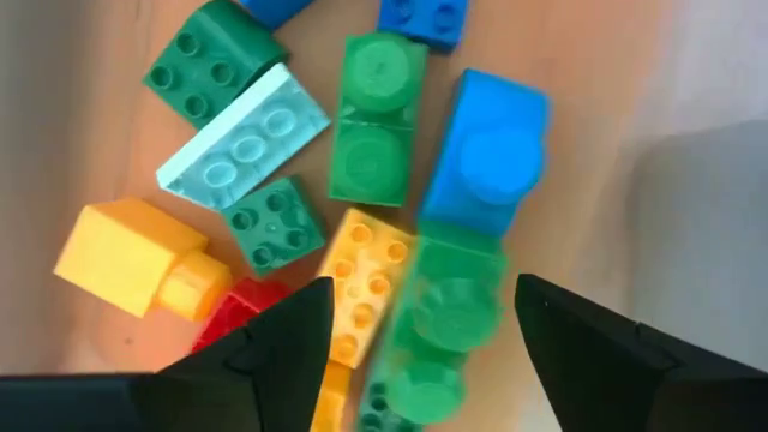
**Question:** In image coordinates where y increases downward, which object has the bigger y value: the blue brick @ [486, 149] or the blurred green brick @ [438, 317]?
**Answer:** the blurred green brick

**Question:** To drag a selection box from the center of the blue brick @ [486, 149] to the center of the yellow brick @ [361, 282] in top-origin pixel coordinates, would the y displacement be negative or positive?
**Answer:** positive

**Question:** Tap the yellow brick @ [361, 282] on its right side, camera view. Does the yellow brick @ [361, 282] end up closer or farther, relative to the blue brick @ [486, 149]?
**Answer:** farther

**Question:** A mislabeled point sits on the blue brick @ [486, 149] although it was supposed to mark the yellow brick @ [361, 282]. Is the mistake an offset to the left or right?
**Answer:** right

